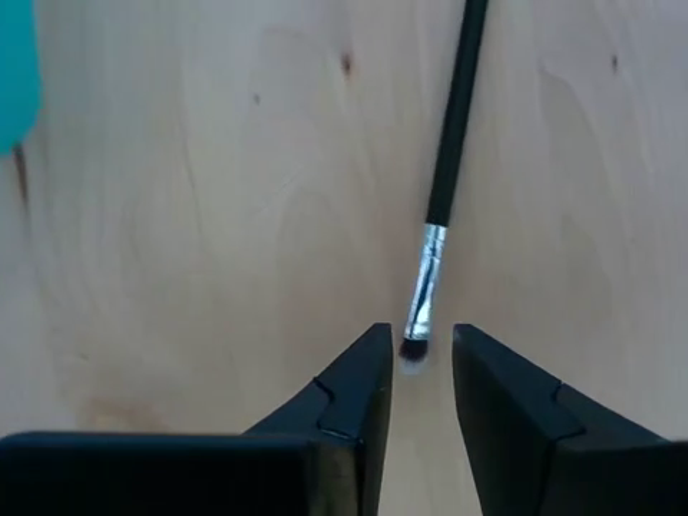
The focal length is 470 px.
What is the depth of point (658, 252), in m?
0.125
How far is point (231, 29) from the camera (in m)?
0.117
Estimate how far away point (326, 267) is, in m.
0.123
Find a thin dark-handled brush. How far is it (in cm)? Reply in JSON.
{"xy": [412, 351], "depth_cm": 12.4}
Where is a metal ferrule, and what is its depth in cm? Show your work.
Location: (435, 231)
Opposite edges: (416, 338), (435, 225)
Size in the image = √((435 − 416)² + (338 − 225)²) = 115 px
Actual size ≈ 3.0 cm
Distance from the camera = focal length × actual size ÷ size in the image = 470 × 3.0 ÷ 115 = 12.3 cm
